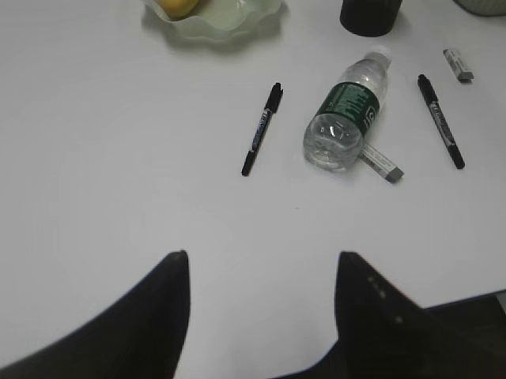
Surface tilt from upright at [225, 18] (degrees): 89
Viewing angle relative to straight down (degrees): 32
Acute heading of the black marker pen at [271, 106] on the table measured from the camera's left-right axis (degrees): 72
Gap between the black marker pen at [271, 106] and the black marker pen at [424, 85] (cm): 17.2
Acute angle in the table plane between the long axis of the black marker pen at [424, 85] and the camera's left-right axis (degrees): 85
